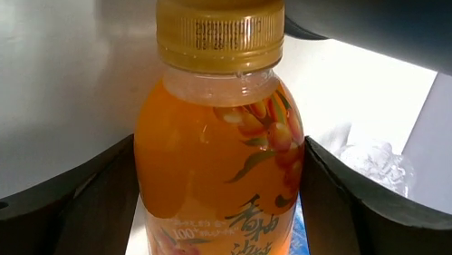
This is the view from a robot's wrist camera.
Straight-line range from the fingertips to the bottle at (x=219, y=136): 1.8 inches.
